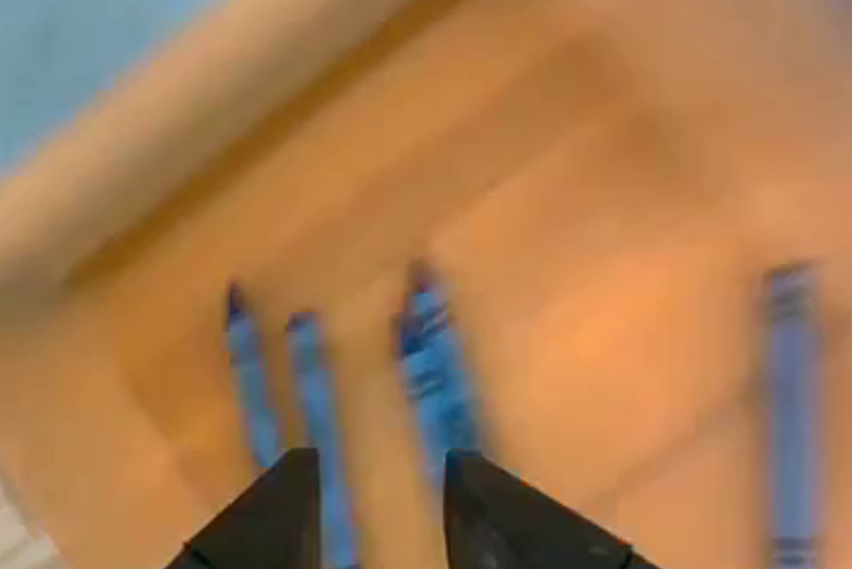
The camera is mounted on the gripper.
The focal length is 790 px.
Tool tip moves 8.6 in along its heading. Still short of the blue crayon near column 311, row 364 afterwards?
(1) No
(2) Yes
(1)
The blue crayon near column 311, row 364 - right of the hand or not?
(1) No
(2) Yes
(1)
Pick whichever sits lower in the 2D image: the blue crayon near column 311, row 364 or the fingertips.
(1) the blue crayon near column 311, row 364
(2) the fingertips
(2)
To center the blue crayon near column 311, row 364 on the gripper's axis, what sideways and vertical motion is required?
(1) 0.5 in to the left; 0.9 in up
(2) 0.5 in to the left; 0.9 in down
(2)
